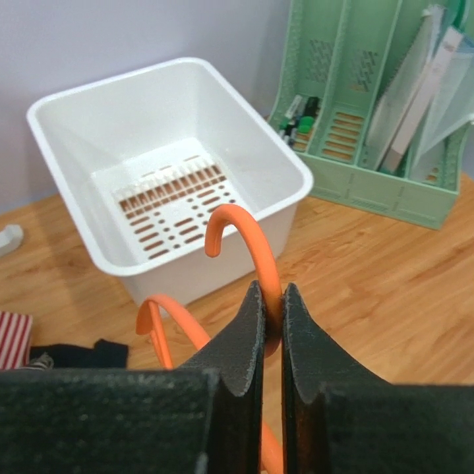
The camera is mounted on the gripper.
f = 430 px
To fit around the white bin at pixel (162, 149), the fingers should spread 27.9 centimetres.
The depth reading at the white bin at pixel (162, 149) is 76.2 centimetres.
